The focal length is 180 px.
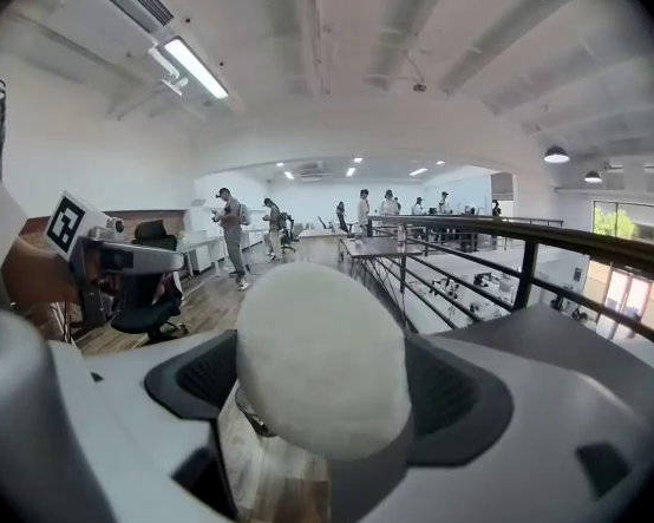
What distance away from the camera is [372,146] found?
2.958 m

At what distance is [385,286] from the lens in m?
2.449

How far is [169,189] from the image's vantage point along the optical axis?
7.887 ft

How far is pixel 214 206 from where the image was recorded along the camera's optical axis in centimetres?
384.4

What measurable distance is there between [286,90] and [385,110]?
1966 mm

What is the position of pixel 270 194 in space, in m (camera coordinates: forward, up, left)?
(6.191, 2.520, 2.100)

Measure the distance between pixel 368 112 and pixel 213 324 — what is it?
4.291 meters

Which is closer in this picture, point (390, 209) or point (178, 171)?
point (178, 171)

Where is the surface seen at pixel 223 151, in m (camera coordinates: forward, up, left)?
(2.864, 2.188, 2.068)

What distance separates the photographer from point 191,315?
1818 millimetres

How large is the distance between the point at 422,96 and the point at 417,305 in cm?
417.7

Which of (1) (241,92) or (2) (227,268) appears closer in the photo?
(1) (241,92)

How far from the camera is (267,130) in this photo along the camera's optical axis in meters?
2.808

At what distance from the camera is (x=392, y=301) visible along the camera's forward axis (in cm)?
207.6

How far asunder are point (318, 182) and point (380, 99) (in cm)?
371.0

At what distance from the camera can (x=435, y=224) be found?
49.82 inches

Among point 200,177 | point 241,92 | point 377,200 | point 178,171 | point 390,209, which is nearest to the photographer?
point 241,92

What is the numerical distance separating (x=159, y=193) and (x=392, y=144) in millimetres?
4364

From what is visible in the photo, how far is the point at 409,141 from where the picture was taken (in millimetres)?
2935

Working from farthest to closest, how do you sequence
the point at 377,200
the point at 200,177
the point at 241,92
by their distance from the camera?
the point at 377,200 > the point at 200,177 > the point at 241,92

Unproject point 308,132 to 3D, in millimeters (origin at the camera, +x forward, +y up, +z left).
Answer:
(2854, 2416, 329)

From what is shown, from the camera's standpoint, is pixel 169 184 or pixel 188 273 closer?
pixel 169 184

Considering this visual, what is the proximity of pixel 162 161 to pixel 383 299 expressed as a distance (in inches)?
166.18
